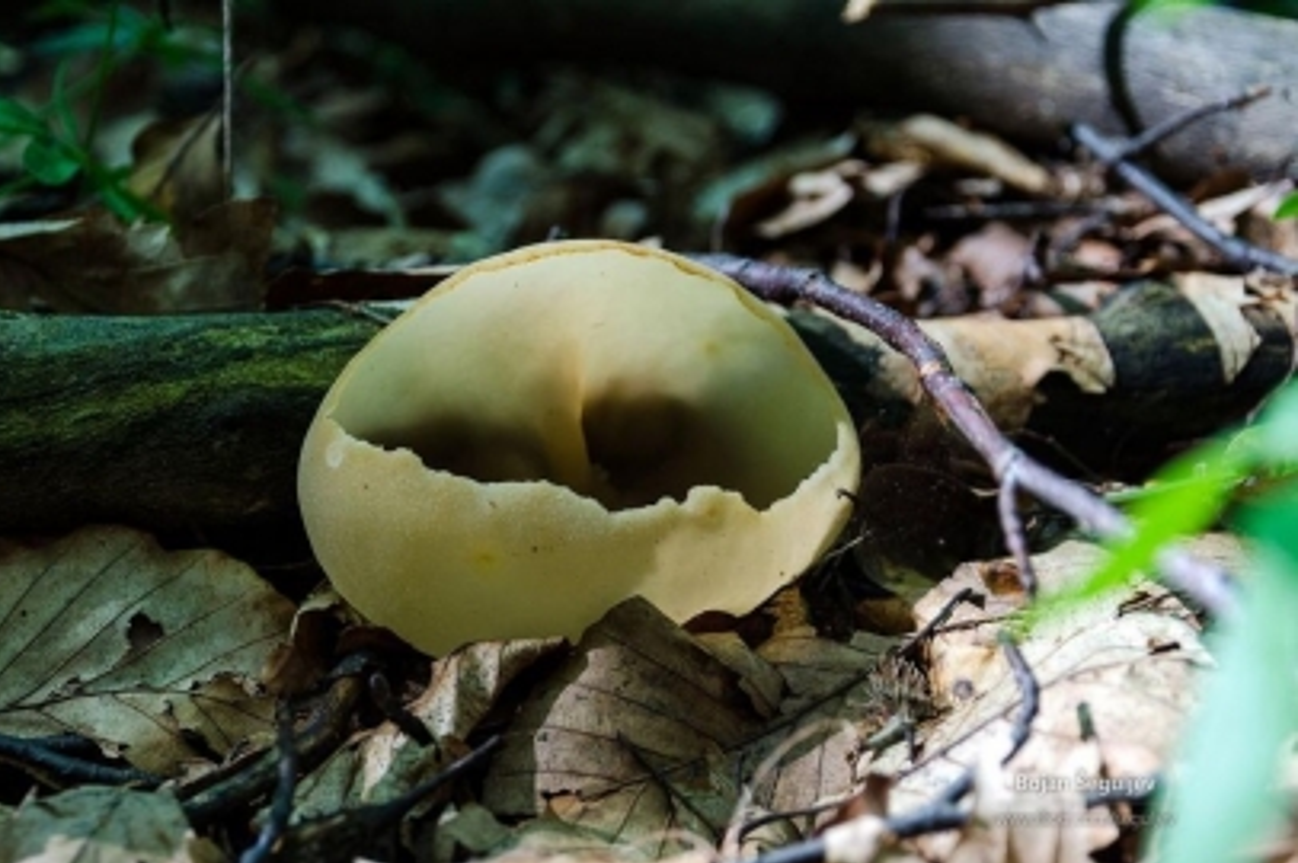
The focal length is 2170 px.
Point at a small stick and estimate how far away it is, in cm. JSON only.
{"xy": [973, 417], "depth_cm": 31.7}
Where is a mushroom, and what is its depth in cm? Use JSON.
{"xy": [573, 452], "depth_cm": 38.1}
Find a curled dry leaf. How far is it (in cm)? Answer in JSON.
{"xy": [107, 647], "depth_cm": 34.3}
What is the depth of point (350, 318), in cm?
37.9
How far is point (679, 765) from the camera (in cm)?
31.7
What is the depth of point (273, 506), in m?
0.366
